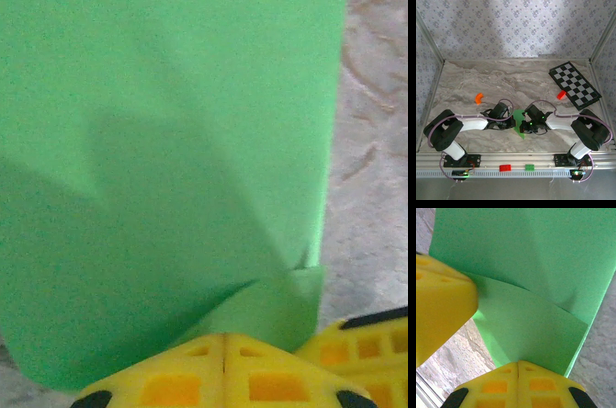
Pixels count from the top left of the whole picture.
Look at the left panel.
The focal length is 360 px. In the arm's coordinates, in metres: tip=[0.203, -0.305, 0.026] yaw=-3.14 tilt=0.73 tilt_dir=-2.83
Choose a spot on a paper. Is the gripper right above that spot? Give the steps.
Paper: pixel (148, 182)
Spot straight below the gripper: (200, 339)
Offset right in the image ≈ -0.013 m
Offset up in the image ≈ 0.044 m
Image right, in the arm's axes = (cos(yaw), sin(yaw)) = (cos(-3.14), sin(-3.14)) = (-1.000, -0.002)
Image up, in the arm's axes = (-sin(yaw), cos(yaw)) = (0.002, -1.000)
Move = offset right * image right + offset up * image up = -0.013 * (-1.000, -0.002) + 0.044 * (0.002, -1.000) = (0.013, -0.044) m
Goal = tip + move = (0.203, -0.305) + (0.013, -0.044) = (0.216, -0.349) m
Length of the move = sqrt(0.013^2 + (-0.044)^2) = 0.046 m
Lined up (within 0.02 m)? 0.046 >= 0.02, so no
